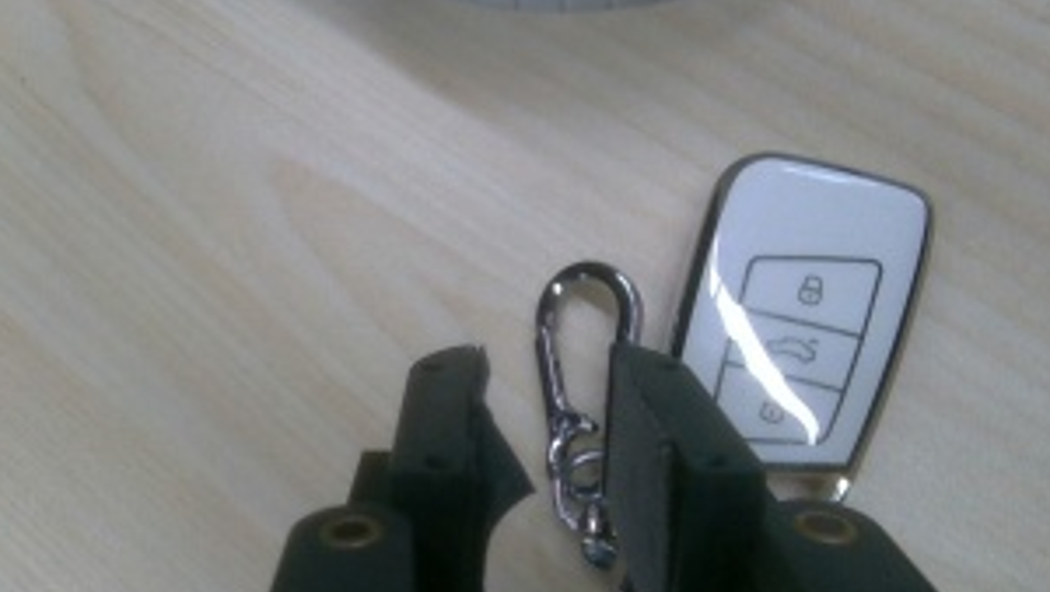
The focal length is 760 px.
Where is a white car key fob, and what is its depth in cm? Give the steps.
Position in the image: (810, 257)
Endpoints: (686, 284), (902, 346)
Apparent size = √((902 − 686)² + (346 − 284)²) = 225 px
Physical size ≈ 4.2 cm
Depth = focal length × physical size ÷ apparent size = 760 × 4.2 ÷ 225 = 14.2 cm
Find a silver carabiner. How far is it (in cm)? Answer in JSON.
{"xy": [572, 457], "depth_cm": 15.6}
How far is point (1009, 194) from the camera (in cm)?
15.4
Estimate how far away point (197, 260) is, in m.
0.175
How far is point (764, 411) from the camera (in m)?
0.145
